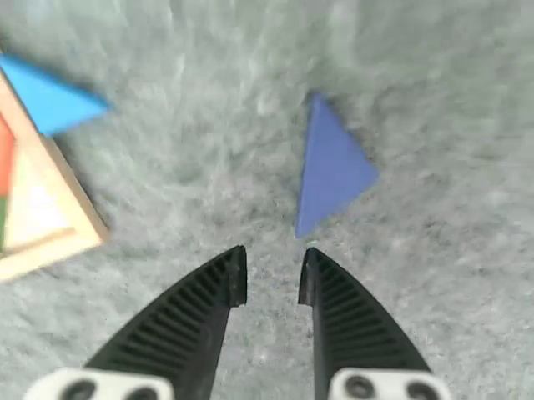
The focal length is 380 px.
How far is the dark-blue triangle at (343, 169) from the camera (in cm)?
17.7
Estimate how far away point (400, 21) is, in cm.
14.9
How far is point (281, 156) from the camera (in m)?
0.173
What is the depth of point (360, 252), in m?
0.191
